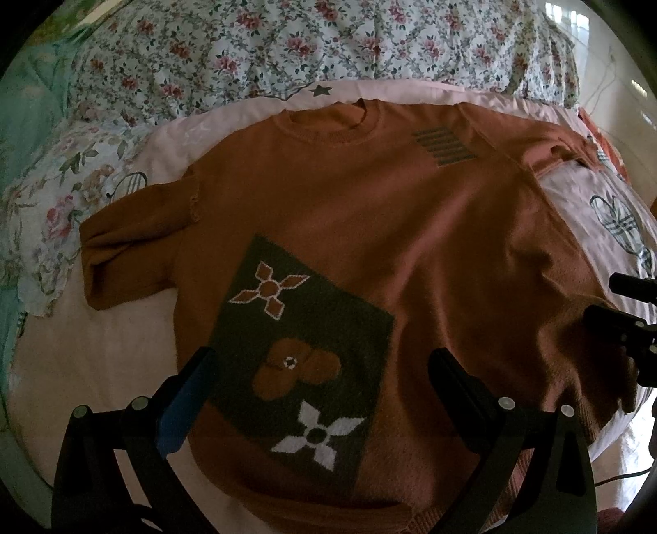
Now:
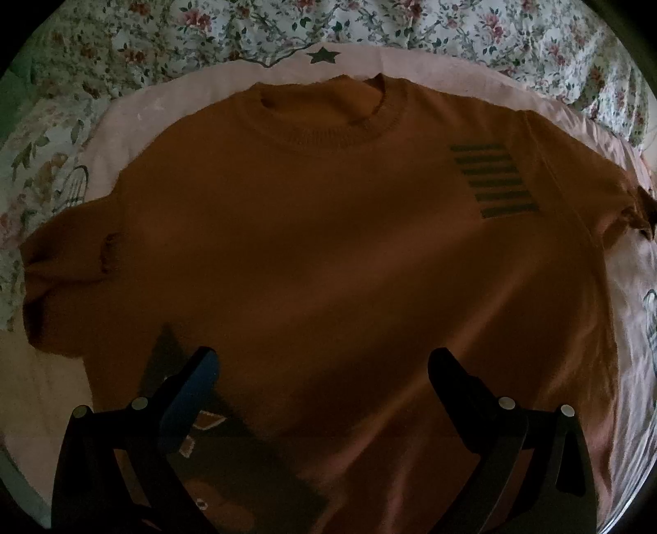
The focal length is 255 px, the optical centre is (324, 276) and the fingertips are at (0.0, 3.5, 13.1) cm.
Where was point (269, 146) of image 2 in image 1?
[304, 143]
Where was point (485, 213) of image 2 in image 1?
[440, 163]
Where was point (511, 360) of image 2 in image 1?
[478, 229]
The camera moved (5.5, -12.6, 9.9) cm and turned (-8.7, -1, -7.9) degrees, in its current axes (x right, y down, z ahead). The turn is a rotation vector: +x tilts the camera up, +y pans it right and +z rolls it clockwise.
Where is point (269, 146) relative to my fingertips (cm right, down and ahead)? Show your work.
In image 1: (304, 143)
Lens distortion: too large to triangulate
Depth ≈ 19.9 cm
Right of the camera ≈ -4.8 cm
Down from the camera ≈ -11.5 cm
From the fingertips = (right, down, depth) − fingertips = (-4.8, -11.5, 19.9) − (0.0, 3.5, 13.1) = (-4.8, -15.0, 6.8) cm
Between the fingers? no
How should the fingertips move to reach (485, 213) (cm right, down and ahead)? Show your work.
In image 1: (440, 163)
Lens distortion: too large to triangulate
Depth ≈ 17.6 cm
Right of the camera ≈ 13.4 cm
Down from the camera ≈ -5.2 cm
From the fingertips = (right, down, depth) − fingertips = (13.4, -5.2, 17.6) − (0.0, 3.5, 13.1) = (13.4, -8.7, 4.5) cm
Between the fingers? no
